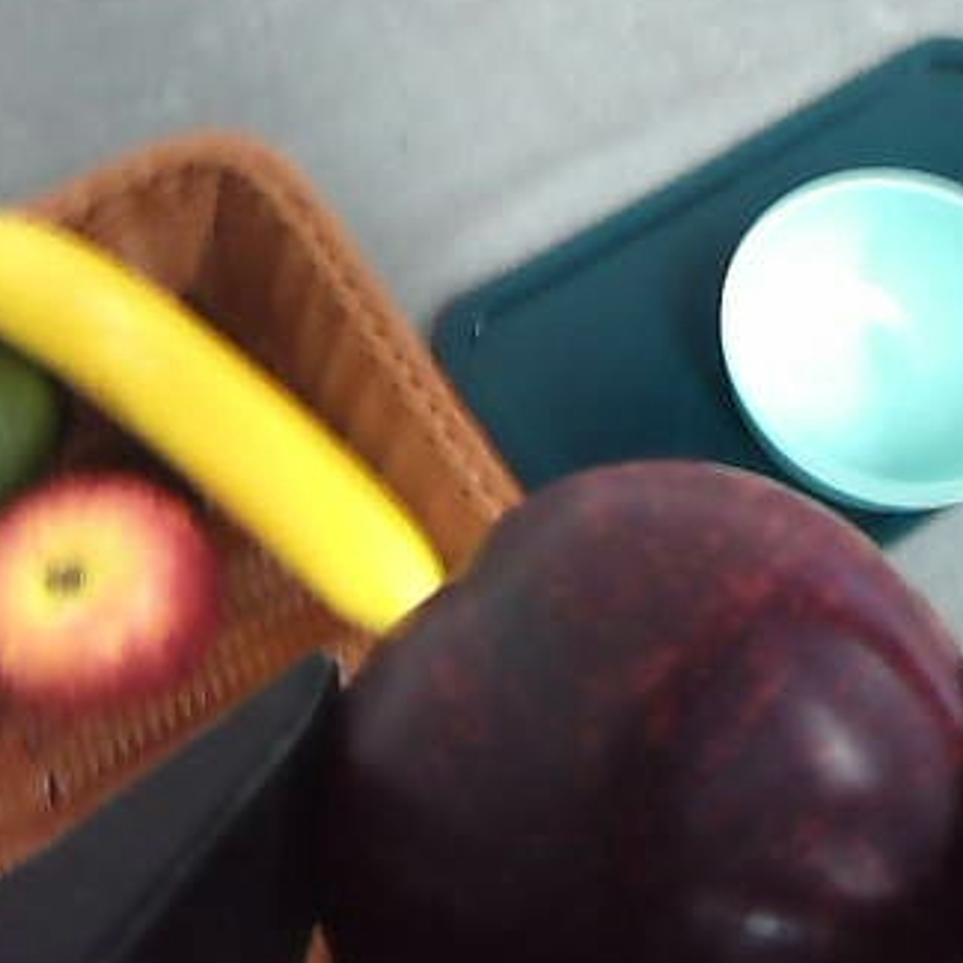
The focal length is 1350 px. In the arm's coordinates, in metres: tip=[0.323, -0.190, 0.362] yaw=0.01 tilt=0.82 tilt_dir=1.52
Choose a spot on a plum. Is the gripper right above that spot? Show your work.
Plum: pixel (667, 771)
Where the gripper would land: (678, 685)
Offset right in the picture: about -0.002 m
Offset up in the picture: about -0.012 m
Picture right, in the arm's axes = (cos(yaw), sin(yaw)) = (cos(0.01), sin(0.01)) = (1.000, 0.010)
Picture up, in the arm's axes = (-sin(yaw), cos(yaw)) = (-0.010, 1.000)
Move = offset right * picture right + offset up * picture up = -0.002 * (1.000, 0.010) + (-0.012) * (-0.010, 1.000) = (-0.002, -0.012) m
Target = tip + move = (0.323, -0.190) + (-0.002, -0.012) = (0.321, -0.202) m
Length of the move = sqrt((-0.002)^2 + (-0.012)^2) = 0.012 m
Lined up (within 0.02 m)? 0.012 < 0.02, so yes
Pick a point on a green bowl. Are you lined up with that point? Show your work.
Green bowl: pixel (899, 340)
Where the gripper would land: (678, 685)
Offset right in the picture: about 0.105 m
Offset up in the picture: about 0.205 m
Picture right, in the arm's axes = (cos(yaw), sin(yaw)) = (cos(0.01), sin(0.01)) = (1.000, 0.010)
Picture up, in the arm's axes = (-sin(yaw), cos(yaw)) = (-0.010, 1.000)
Move = offset right * picture right + offset up * picture up = 0.105 * (1.000, 0.010) + 0.205 * (-0.010, 1.000) = (0.103, 0.206) m
Target = tip + move = (0.323, -0.190) + (0.103, 0.206) = (0.426, 0.016) m
Length of the move = sqrt(0.103^2 + 0.206^2) = 0.230 m
Lined up (within 0.02 m)? 0.230 >= 0.02, so no
